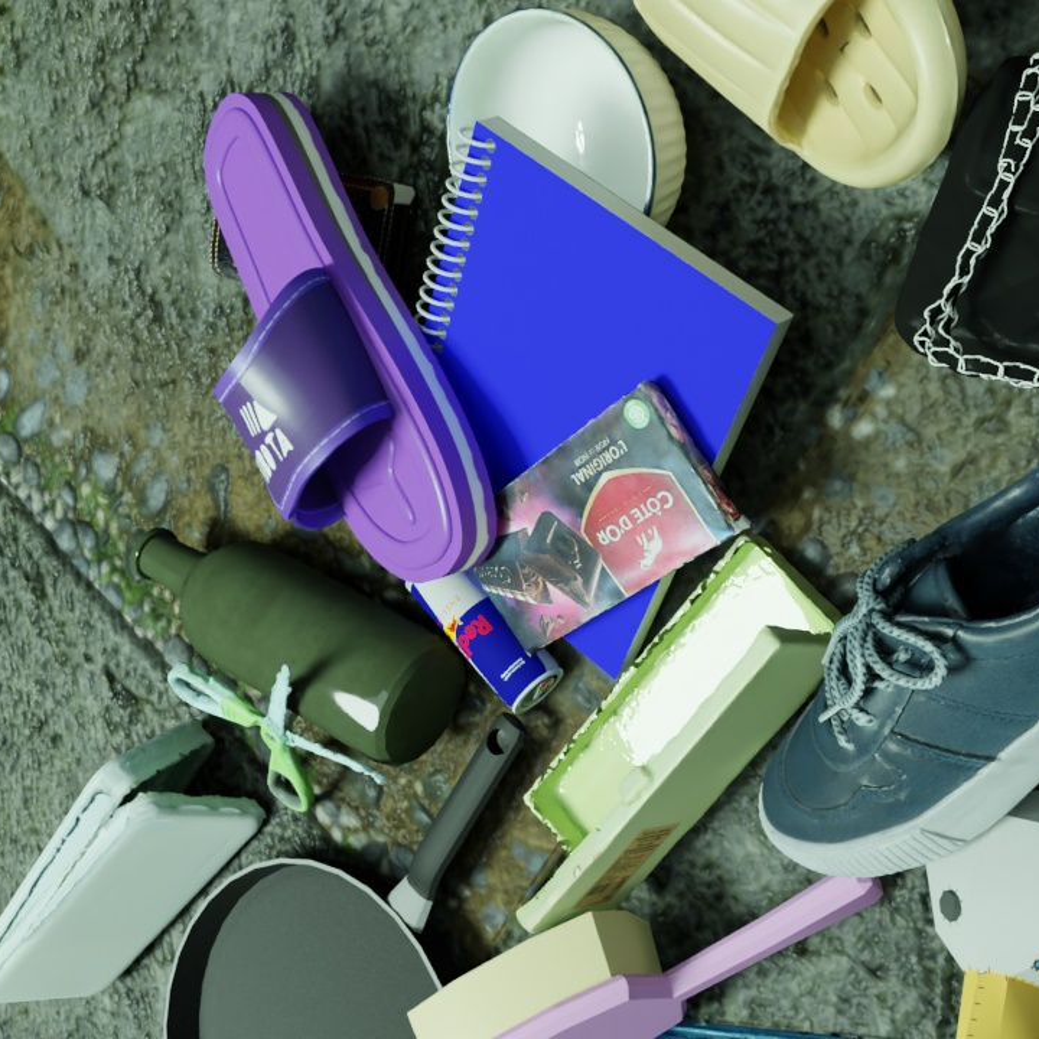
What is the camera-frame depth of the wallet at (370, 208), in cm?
71.0
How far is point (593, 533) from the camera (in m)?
0.58
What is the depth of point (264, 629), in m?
0.68
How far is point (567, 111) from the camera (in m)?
0.56
